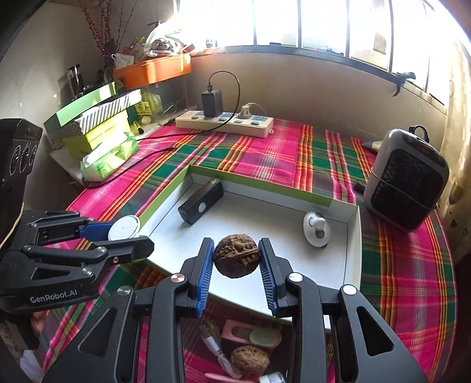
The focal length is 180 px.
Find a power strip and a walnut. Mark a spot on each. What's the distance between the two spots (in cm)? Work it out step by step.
Power strip: pixel (257, 125), depth ≈ 36.9 cm
Walnut: pixel (236, 257), depth ≈ 10.2 cm
Gap across the image ≈ 19.7 cm
Depth gap = 36.9 - 10.2 = 26.7 cm
Distance = sqrt(gap across the image^2 + depth gap^2) = sqrt(19.7^2 + 26.7^2) = 33.2 cm
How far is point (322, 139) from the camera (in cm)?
37.9
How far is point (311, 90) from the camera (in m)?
0.417
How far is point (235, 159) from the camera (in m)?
0.319
